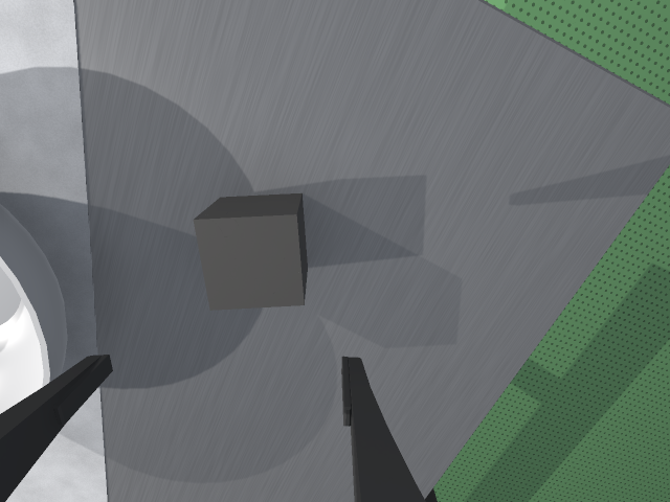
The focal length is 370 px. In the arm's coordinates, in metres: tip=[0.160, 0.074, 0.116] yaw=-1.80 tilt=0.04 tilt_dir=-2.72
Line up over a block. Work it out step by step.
Block: pixel (253, 251)
Going straight down, the gripper lands at: (261, 271)
Error right in the picture ≈ -0.002 m
Error up in the picture ≈ 0.011 m
Picture right, in the arm's axes = (cos(yaw), sin(yaw)) = (cos(-1.80), sin(-1.80)) = (-0.227, -0.974)
Picture up, in the arm's axes = (-sin(yaw), cos(yaw)) = (0.974, -0.227)
Move = error right × picture right + error up × picture up = -0.002 × (-0.227, -0.974) + 0.011 × (0.974, -0.227) = (0.011, -0.001) m
New position = tip + move = (0.160, 0.074) + (0.011, -0.001) = (0.171, 0.073) m
Length of the move = √(0.011² + (-0.001)²) = 0.011 m
Lined up before the move (within 0.02 m)? 0.011 < 0.02, so yes
